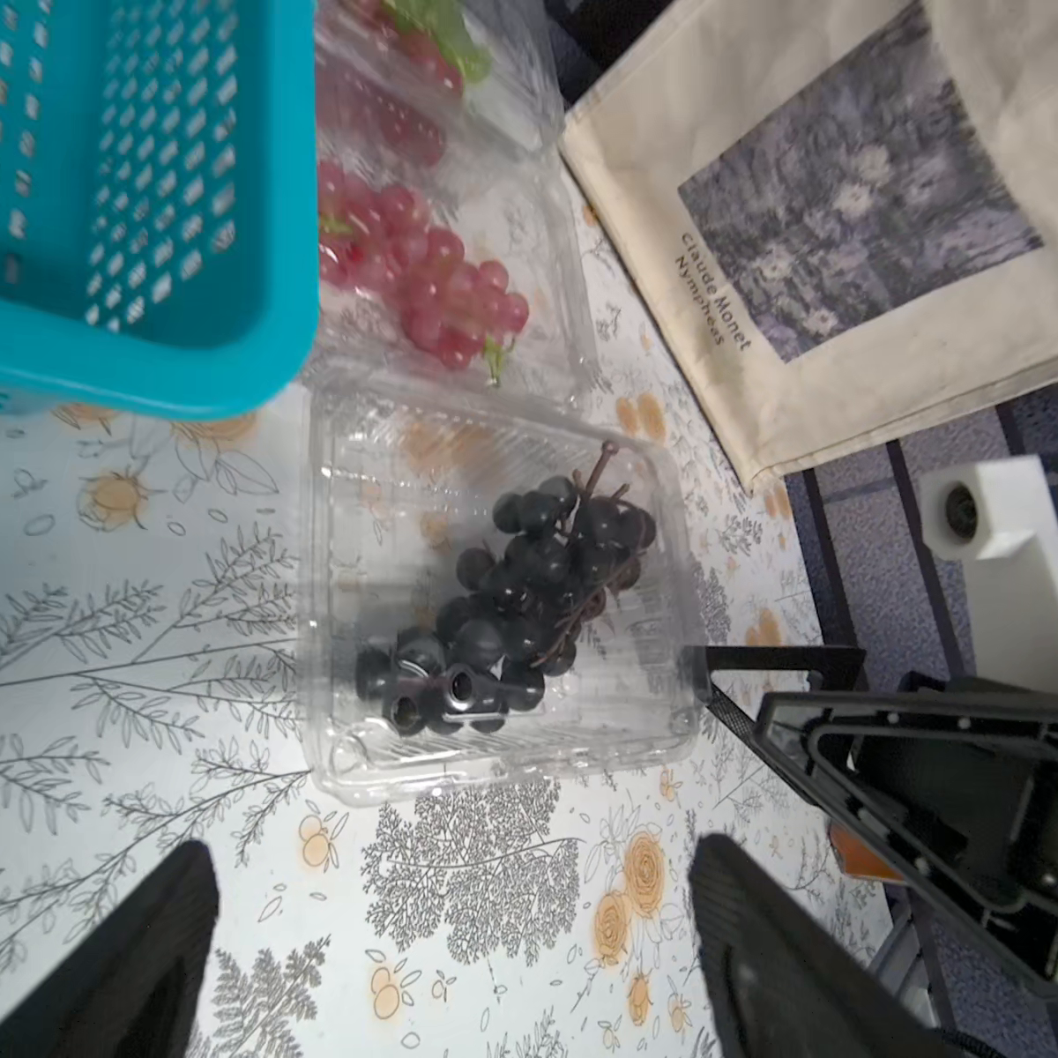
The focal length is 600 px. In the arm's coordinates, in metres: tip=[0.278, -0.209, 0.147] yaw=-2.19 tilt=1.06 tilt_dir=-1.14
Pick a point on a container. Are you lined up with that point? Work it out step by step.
Container: pixel (416, 453)
Spot straight below the gripper: (169, 827)
Offset right in the image ≈ 0.090 m
Offset up in the image ≈ 0.153 m
Image right, in the arm's axes = (cos(yaw), sin(yaw)) = (cos(-2.19), sin(-2.19)) = (-0.580, -0.814)
Image up, in the arm's axes = (-sin(yaw), cos(yaw)) = (0.814, -0.580)
Move = offset right × image right + offset up × image up = 0.090 × (-0.580, -0.814) + 0.153 × (0.814, -0.580) = (0.072, -0.162) m
New position = tip + move = (0.278, -0.209) + (0.072, -0.162) = (0.350, -0.371) m
Length of the move = √(0.072² + (-0.162)²) = 0.177 m
Lined up (within 0.02 m)? 0.177 ≥ 0.02, so no
